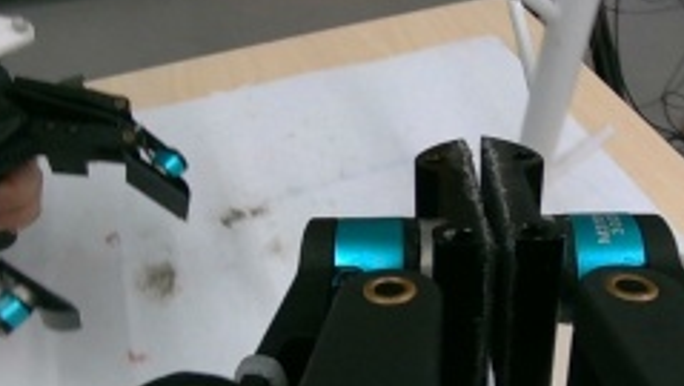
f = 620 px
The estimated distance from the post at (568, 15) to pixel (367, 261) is 20 cm.
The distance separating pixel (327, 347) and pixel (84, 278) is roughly 38 cm.
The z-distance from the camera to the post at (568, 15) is 25 cm.
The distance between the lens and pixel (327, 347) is 6 cm.
